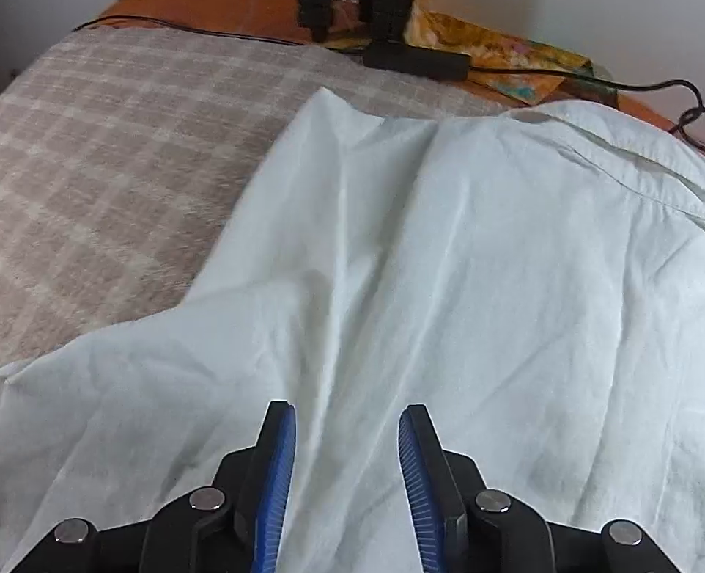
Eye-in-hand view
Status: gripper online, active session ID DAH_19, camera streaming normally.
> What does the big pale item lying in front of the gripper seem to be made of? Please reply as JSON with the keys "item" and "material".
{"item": "pale garment", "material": "woven fabric"}
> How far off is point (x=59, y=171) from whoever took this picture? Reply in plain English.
I'd estimate 23.1 cm.
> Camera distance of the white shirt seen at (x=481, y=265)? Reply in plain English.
Estimated at 19.1 cm.
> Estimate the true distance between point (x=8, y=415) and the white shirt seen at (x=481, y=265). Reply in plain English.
Around 22.8 cm.
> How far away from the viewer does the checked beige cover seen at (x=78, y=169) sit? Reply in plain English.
Estimated at 23.1 cm.
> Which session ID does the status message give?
DAH_19
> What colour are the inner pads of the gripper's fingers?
Blue
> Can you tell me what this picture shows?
A two-fingered gripper is held over a white garment spread on a beige checked cover, with a black cable and some patterned yellow cloth behind it.
